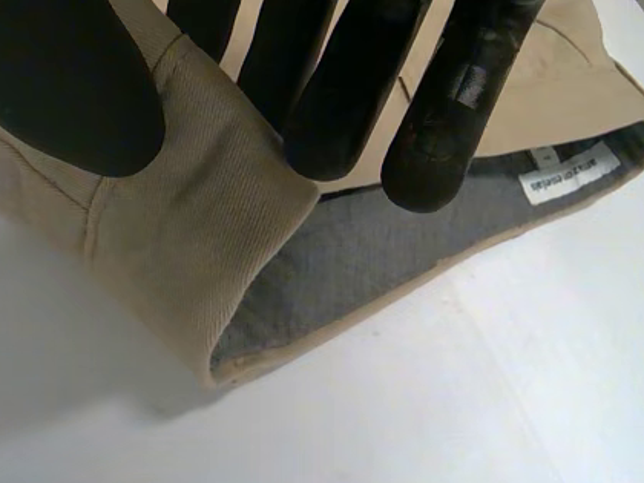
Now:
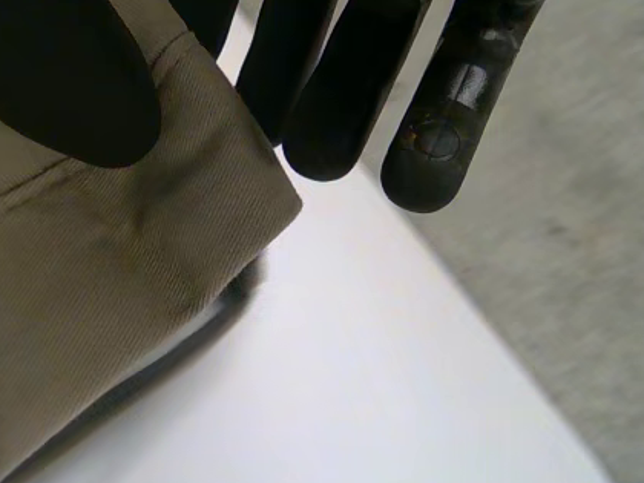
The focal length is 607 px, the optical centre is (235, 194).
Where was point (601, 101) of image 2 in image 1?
out of view
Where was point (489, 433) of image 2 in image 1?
out of view
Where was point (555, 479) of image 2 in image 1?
out of view
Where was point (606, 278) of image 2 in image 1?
out of view
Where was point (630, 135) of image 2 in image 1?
out of view
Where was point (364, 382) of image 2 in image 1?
out of view
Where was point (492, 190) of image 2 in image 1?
out of view
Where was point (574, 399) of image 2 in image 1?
out of view
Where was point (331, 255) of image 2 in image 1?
out of view
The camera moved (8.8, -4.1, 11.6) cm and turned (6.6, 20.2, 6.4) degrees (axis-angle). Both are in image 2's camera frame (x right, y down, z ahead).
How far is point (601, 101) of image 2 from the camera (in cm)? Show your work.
Same point in image 1: out of view, so can't triangulate
Estimated depth ≈ 52.3 cm
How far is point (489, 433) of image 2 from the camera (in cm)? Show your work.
Same point in image 1: out of view, so can't triangulate
Estimated depth ≈ 44.7 cm
